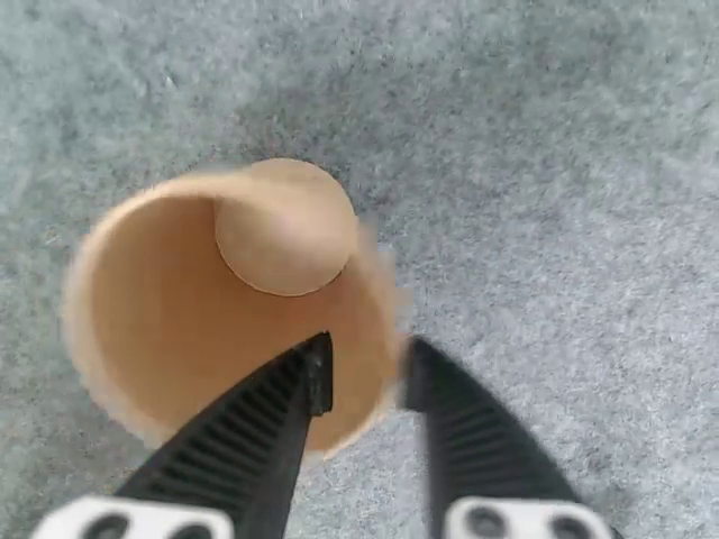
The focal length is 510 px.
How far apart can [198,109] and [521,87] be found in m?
0.126

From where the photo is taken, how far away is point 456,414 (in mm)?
104

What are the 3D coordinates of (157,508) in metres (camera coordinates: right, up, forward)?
(-0.031, -0.035, 0.075)

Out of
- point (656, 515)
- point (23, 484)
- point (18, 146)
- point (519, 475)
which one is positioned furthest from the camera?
point (656, 515)

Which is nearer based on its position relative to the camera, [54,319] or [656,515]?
[54,319]

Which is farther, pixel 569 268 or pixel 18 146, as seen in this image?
pixel 569 268

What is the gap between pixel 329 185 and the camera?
0.659 ft

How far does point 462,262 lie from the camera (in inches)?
8.58

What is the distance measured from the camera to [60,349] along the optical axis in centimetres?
20.2

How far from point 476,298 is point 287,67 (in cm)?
12.2

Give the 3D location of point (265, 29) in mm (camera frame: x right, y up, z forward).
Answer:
(-38, 87, 184)

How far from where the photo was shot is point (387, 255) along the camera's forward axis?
21.2cm

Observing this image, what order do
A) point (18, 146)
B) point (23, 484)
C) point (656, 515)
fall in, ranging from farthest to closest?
point (656, 515), point (23, 484), point (18, 146)

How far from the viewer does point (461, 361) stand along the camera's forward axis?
229 mm

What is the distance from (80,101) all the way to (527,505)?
0.626ft

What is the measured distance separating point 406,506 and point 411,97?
18.7 cm

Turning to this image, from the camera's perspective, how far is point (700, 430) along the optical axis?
258 mm

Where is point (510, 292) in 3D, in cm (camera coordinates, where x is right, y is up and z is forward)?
(6.2, -1.0, 22.5)

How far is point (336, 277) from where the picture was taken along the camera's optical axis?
200 millimetres

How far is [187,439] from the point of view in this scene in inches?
3.63

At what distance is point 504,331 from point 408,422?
61 millimetres

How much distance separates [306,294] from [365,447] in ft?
0.269
